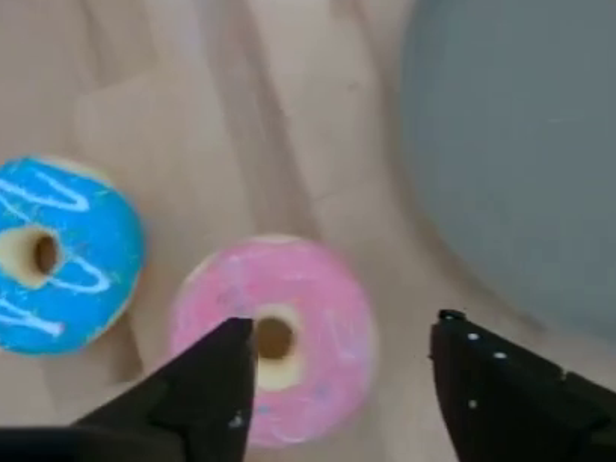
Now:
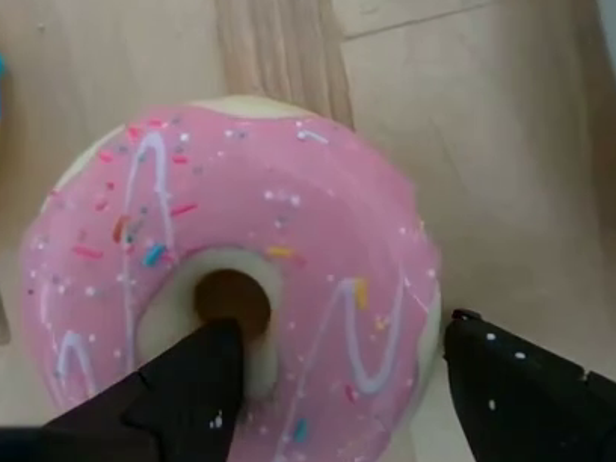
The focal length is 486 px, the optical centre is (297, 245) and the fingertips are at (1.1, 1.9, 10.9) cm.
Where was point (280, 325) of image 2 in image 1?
[299, 337]
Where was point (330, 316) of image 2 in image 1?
[322, 329]
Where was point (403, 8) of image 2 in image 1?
[337, 183]
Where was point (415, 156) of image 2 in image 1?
[352, 258]
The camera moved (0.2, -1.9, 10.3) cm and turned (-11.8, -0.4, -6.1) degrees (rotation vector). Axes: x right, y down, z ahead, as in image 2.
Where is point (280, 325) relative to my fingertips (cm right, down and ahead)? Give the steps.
Same point in image 1: (299, 337)
Lens distortion: small
With the camera's turn undone = (299, 337) rotated by (11.8, 0.4, 6.1) degrees = (298, 236)
Parallax in y = 236 - 325 = -89 px
Pixels from centre = 236 - 245 = -9 px
Depth = (focal length * move down - pixels from centre * move ahead) / parallax = (486 * (-1.9) - (-9) * 10.3) / (-89) = (-923.4 - (-92.7)) / (-89) = -830.7 / (-89) = 9.3 cm
Right of the camera = (x - centre x) * depth / focal length = (280 - 297) * 9.3 / 486 = -0.3 cm
Down from the camera = (y - centre y) * depth / focal length = (325 - 245) * 9.3 / 486 = 1.5 cm
From the fingertips = (right, down, depth) - fingertips = (-0.3, 1.5, 9.3) - (1.1, 1.9, 10.9) = (-1.4, -0.4, -1.6) cm
Between the fingers? yes
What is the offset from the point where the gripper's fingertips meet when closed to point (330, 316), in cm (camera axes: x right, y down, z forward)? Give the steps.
Same point in image 1: (322, 329)
Lens distortion: small
With the camera's turn undone = (322, 329) rotated by (11.8, 0.4, 6.1) degrees = (321, 231)
Parallax in y = 231 - 316 = -85 px
Pixels from centre = 231 - 245 = -14 px
Depth = (focal length * move down - pixels from centre * move ahead) / parallax = (486 * (-1.9) - (-14) * 10.3) / (-85) = (-923.4 - (-144.2)) / (-85) = -779.2 / (-85) = 9.2 cm
Right of the camera = (x - centre x) * depth / focal length = (330 - 297) * 9.2 / 486 = 0.6 cm
Down from the camera = (y - centre y) * depth / focal length = (316 - 245) * 9.2 / 486 = 1.3 cm
From the fingertips = (right, down, depth) - fingertips = (0.6, 1.3, 9.2) - (1.1, 1.9, 10.9) = (-0.5, -0.6, -1.7) cm
Between the fingers? maybe
